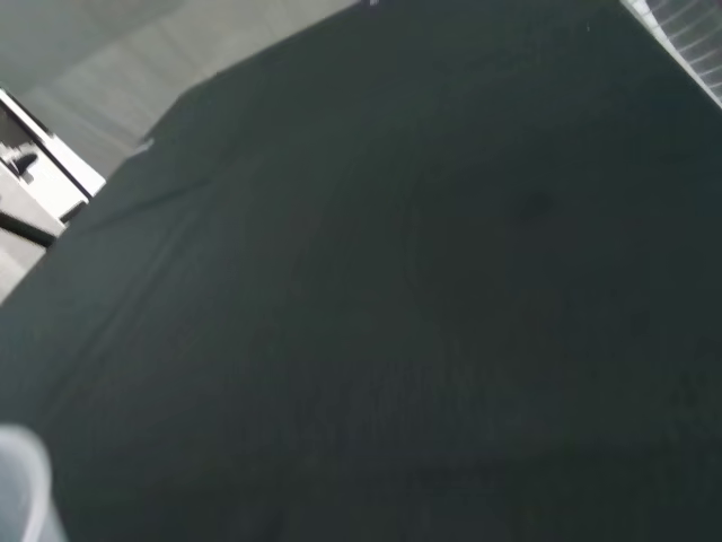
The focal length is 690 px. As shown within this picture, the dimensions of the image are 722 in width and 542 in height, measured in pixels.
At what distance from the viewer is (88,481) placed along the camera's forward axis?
36.7 cm

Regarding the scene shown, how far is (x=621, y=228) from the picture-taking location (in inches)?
11.95

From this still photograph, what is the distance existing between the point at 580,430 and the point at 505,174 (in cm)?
17.9

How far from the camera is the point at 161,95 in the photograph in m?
1.25

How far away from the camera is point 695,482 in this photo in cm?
20.7

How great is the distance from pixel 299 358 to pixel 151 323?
15.9 cm

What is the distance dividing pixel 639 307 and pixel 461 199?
0.462 ft

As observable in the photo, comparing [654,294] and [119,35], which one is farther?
[119,35]

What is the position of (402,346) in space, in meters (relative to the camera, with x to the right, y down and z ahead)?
(0.018, 0.035, 0.320)

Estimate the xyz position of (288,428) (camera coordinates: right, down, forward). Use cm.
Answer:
(-3.5, 7.2, 31.8)

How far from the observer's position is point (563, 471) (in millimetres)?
232

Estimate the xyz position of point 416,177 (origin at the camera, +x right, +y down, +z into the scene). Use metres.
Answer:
(0.033, -0.059, 0.431)

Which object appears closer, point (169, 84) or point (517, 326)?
point (517, 326)

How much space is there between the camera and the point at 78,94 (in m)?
1.25

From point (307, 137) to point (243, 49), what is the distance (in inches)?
27.59

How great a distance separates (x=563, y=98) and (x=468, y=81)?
0.10 m

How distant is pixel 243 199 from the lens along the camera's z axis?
21.59 inches

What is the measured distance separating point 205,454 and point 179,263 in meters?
0.21

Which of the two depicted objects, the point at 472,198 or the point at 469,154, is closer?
the point at 472,198

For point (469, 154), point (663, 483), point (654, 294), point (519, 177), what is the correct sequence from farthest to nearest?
point (469, 154), point (519, 177), point (654, 294), point (663, 483)

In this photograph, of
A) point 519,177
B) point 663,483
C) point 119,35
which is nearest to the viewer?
point 663,483

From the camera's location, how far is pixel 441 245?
14.29 inches

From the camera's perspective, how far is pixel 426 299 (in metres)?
0.34
